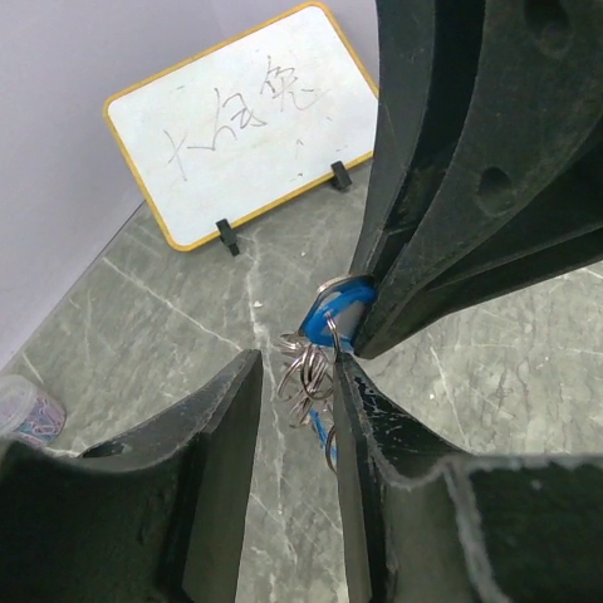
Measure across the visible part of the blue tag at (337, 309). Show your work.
Actual span ≈ 2.1 cm
Opposite edges: (321, 345), (354, 276)
Span in pixels = √((354 − 321)² + (345 − 276)²) = 76 px
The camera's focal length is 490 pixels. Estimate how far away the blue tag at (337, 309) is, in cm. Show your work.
Distance = focal length × actual span ÷ span in pixels = 490 × 2.1 ÷ 76 = 13.5 cm
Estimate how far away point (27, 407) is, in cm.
44.4
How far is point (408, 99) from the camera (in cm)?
9.7
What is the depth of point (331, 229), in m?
0.550
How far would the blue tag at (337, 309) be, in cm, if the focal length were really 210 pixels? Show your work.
Distance = focal length × actual span ÷ span in pixels = 210 × 2.1 ÷ 76 = 5.8 cm
